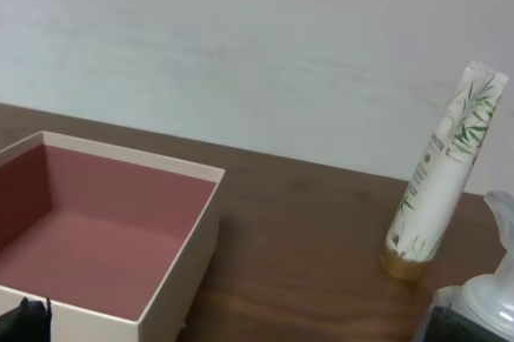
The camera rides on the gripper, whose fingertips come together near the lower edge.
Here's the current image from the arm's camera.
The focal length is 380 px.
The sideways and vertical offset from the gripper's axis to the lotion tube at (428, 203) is 16.9 centimetres to the right and 7.5 centimetres down.
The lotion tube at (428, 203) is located 29.6 centimetres from the end effector's fingertips.
